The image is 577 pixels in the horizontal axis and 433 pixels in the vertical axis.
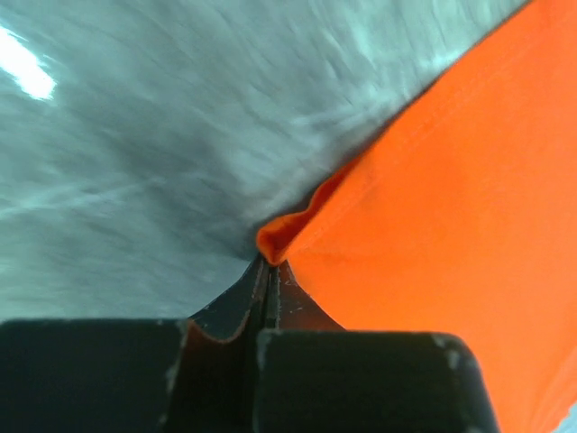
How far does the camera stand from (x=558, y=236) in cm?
23.2

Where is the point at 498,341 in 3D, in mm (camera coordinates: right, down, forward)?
(164, 95, 271)

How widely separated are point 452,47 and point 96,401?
155 mm

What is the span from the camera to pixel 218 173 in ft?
0.412

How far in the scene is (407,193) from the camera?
0.522ft

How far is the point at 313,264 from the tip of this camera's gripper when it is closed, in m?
0.019

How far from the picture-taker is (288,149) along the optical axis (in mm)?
131

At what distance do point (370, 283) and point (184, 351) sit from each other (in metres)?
0.154

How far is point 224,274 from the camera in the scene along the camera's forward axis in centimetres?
15.0

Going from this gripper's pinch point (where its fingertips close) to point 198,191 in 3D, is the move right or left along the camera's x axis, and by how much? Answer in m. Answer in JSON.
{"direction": "left", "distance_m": 0.026}

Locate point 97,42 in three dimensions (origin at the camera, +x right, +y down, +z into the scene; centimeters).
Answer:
(-5.1, -4.7, 9.3)

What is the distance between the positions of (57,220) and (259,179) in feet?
0.225

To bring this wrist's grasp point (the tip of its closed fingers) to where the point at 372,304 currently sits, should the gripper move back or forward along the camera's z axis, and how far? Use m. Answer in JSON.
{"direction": "forward", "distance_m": 0.038}

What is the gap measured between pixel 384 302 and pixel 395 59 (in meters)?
0.122

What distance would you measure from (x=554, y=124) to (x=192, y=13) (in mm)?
178

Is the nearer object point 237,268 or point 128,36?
point 128,36

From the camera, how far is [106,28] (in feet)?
0.304

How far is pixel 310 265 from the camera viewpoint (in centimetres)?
15.7

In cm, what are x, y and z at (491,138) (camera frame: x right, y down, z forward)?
(9.5, -3.7, 16.3)

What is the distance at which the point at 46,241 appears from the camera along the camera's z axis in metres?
0.115

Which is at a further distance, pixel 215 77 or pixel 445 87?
pixel 445 87

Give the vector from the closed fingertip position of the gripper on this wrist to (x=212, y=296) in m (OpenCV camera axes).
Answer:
(-0.027, 0.016, 0.005)

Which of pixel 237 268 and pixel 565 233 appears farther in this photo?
pixel 565 233

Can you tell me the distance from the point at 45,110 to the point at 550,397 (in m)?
0.498

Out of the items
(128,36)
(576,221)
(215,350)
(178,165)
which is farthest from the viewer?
(576,221)

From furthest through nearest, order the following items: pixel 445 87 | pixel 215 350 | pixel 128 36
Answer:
pixel 445 87 → pixel 128 36 → pixel 215 350

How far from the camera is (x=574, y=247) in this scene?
0.249 m
